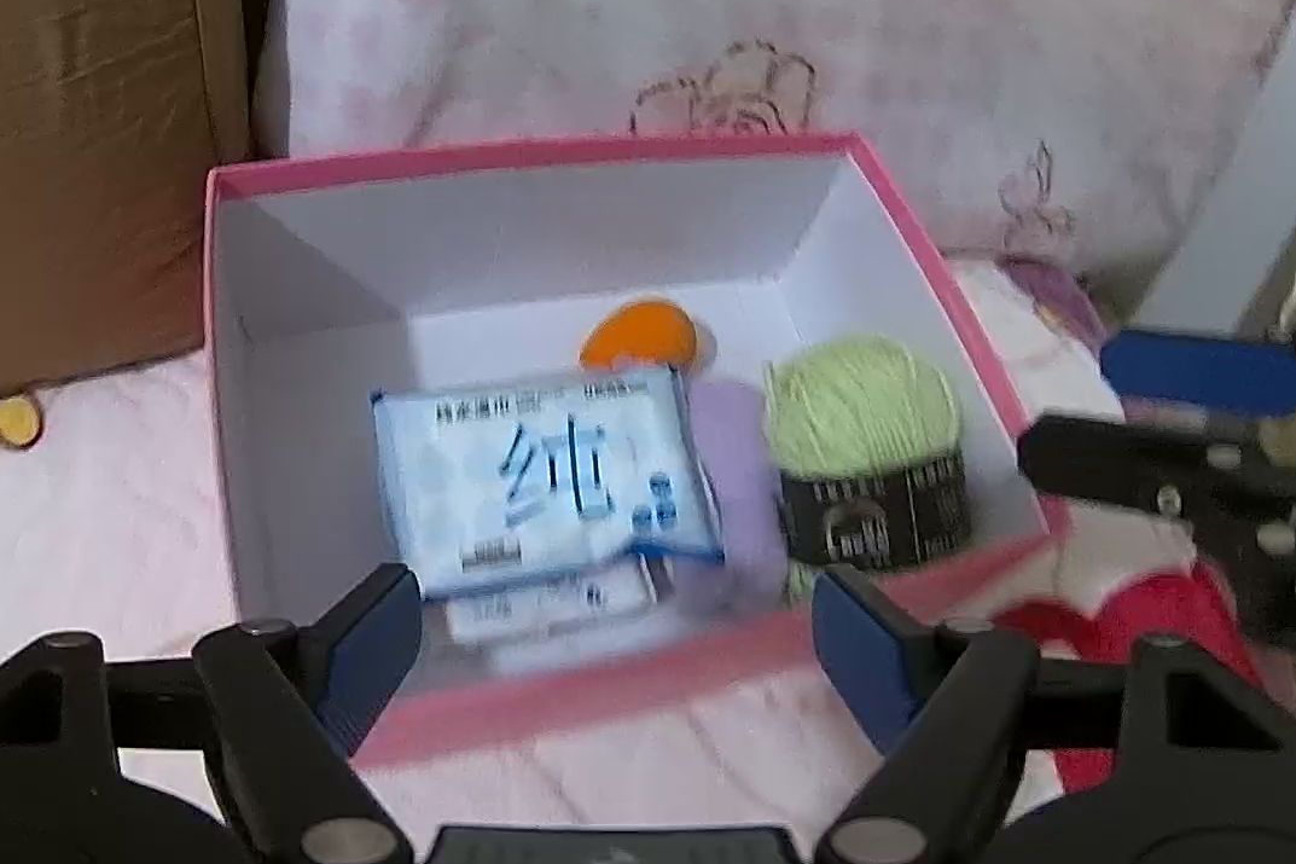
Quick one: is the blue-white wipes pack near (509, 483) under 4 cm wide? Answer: No
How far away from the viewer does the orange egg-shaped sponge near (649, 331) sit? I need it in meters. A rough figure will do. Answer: About 0.39 m
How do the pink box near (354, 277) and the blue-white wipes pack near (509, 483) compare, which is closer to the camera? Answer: The blue-white wipes pack
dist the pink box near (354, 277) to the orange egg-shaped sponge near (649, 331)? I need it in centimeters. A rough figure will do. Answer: About 13 cm
